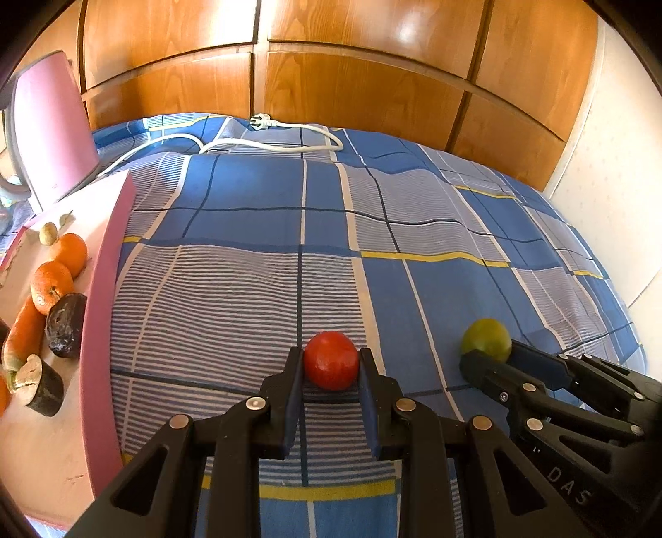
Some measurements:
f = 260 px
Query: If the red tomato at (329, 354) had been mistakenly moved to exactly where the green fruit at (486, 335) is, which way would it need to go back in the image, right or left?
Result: left
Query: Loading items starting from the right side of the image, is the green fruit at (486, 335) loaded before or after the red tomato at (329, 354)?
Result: before
